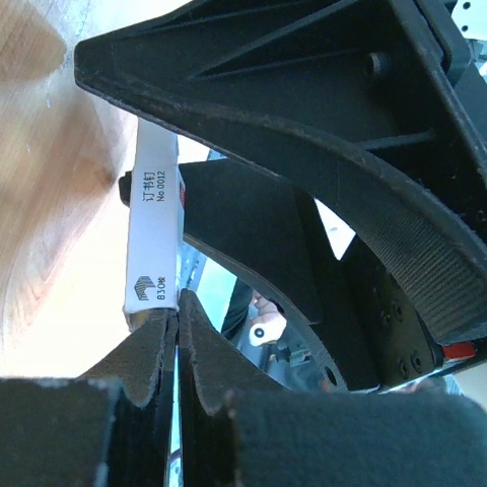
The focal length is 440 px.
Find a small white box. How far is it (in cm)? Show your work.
Location: (156, 205)
Edges: (130, 216), (183, 219)
Apparent size = √((183 − 130)² + (219 − 216)²) = 53 px
Actual size ≈ 1.6 cm
Depth = focal length × actual size / apparent size = 440 × 1.6 / 53 = 13.3 cm
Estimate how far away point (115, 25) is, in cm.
15.0
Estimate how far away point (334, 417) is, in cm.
3.2
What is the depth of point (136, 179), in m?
0.145
